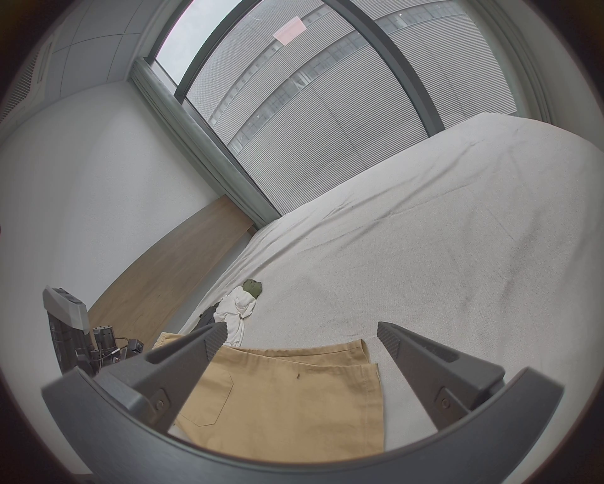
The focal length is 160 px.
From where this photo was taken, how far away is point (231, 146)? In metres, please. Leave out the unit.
1.259
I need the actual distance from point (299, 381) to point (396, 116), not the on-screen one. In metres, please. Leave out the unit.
1.339
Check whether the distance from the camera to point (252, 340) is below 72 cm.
Yep
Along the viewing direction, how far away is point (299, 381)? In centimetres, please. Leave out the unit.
19.9
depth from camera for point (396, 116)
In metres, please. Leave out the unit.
0.800
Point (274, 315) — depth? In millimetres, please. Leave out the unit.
400
